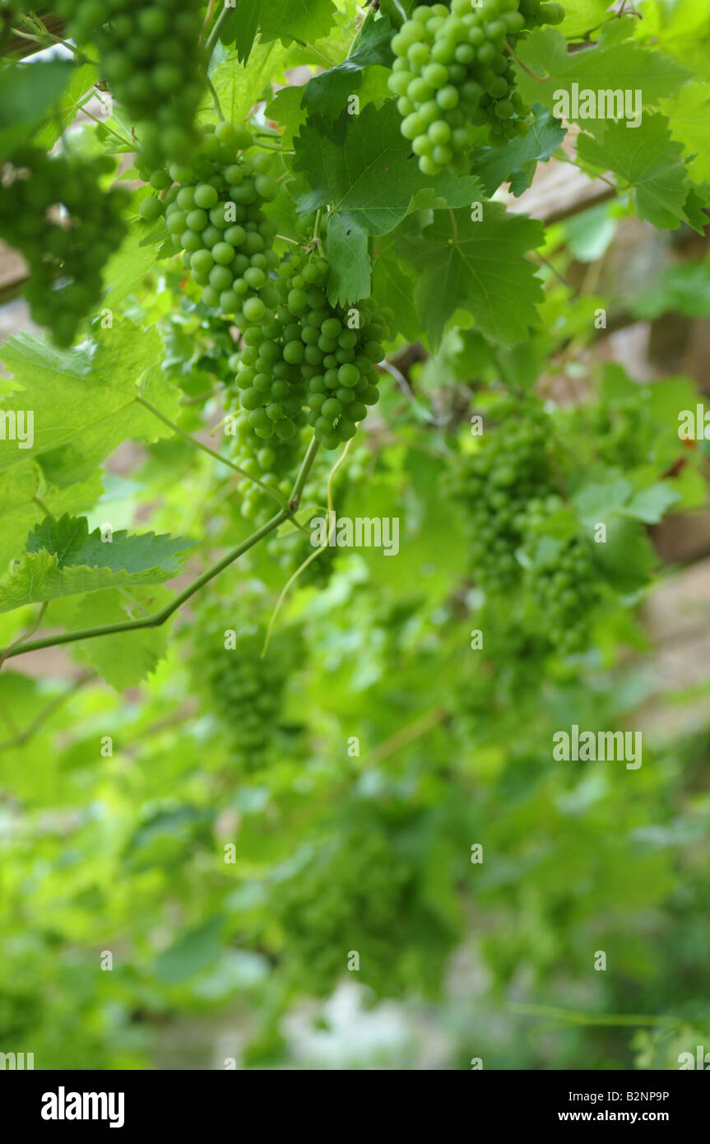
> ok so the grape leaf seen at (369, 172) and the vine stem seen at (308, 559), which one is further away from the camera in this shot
The vine stem
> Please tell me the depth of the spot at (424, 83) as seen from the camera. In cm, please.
Approx. 57.1 cm
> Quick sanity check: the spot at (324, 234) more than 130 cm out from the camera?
No
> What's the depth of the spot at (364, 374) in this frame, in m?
Approx. 0.653 m
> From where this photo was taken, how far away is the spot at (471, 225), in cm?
Approx. 73.8 cm
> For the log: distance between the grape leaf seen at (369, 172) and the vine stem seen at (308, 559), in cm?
Approx. 22.4 cm
